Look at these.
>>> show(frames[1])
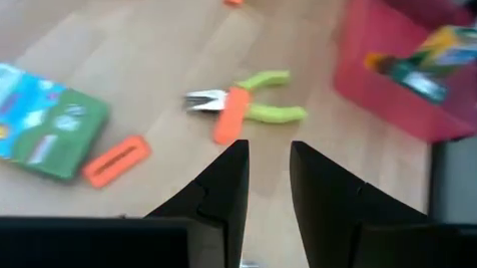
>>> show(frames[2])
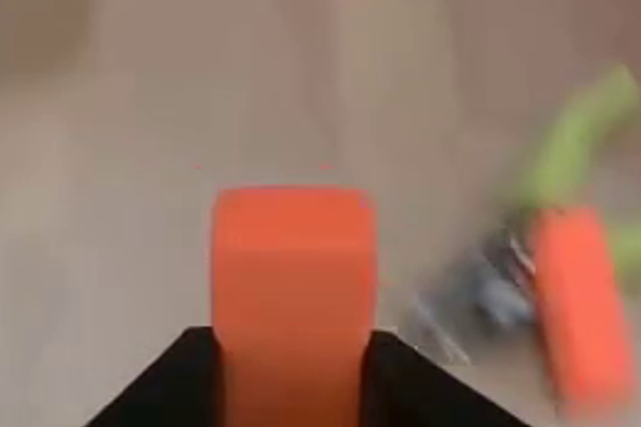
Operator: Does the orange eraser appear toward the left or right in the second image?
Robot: right
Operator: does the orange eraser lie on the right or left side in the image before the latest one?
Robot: left
